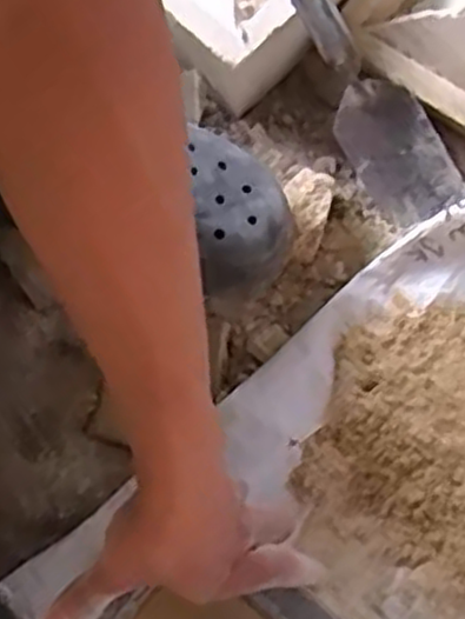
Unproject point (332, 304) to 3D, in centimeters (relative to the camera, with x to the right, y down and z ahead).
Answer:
(7.3, -0.5, 62.9)

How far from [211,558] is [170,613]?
0.126 metres

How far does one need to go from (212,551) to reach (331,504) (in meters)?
0.219

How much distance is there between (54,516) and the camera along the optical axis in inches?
23.94

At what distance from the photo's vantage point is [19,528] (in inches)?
23.75

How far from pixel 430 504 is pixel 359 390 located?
0.293 feet

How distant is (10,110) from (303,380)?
378mm

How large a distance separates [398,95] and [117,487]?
1.179 feet

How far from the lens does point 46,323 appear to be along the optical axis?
63.9cm

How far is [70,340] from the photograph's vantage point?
25.20 inches

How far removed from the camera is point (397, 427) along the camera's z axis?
1.974 ft

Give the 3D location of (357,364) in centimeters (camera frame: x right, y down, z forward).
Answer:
(8.8, 3.7, 61.4)

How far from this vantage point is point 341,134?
0.658 m

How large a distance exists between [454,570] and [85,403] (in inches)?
10.88

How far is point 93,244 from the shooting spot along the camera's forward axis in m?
0.295

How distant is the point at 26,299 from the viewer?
637 mm

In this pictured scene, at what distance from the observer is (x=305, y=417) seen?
60.8cm

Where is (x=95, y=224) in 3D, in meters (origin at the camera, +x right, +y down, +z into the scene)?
(-0.046, -0.029, 0.287)
